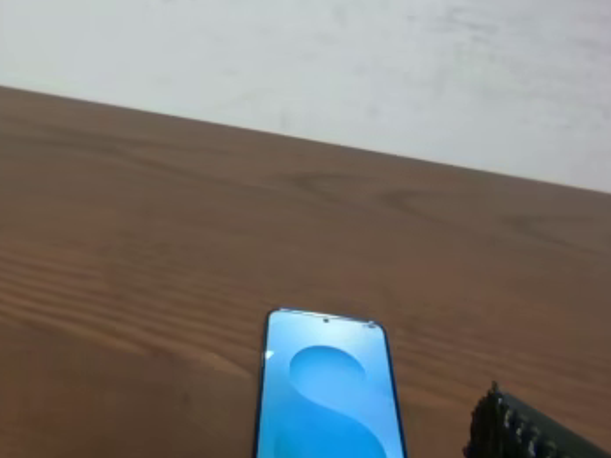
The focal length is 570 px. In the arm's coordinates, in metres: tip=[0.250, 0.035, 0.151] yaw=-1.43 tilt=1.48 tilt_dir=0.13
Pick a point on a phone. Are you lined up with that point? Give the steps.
Phone: pixel (334, 429)
Going straight down, the gripper lands: below the picture
Offset right in the picture ≈ 0.070 m
Offset up in the picture ≈ 0.126 m
Picture right, in the arm's axes = (cos(yaw), sin(yaw)) = (cos(-1.43), sin(-1.43)) = (0.140, -0.990)
Picture up, in the arm's axes = (-sin(yaw), cos(yaw)) = (0.990, 0.140)
Move = offset right · picture right + offset up · picture up = 0.070 · (0.140, -0.990) + 0.126 · (0.990, 0.140) = (0.135, -0.052) m
Goal = tip + move = (0.250, 0.035) + (0.135, -0.052) = (0.385, -0.017) m
Length of the move = √(0.135² + (-0.052)²) = 0.145 m
Lined up (within 0.02 m)? 0.145 ≥ 0.02, so no
